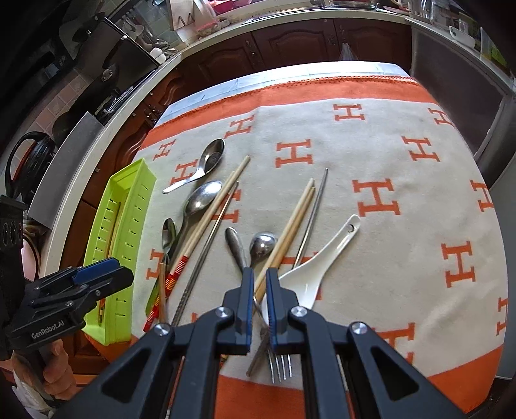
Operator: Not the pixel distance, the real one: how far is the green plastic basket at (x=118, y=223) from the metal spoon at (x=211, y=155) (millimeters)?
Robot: 222 millimetres
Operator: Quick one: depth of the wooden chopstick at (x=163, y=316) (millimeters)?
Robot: 190 millimetres
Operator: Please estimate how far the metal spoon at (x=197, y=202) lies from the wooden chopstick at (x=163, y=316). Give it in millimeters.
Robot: 145 millimetres
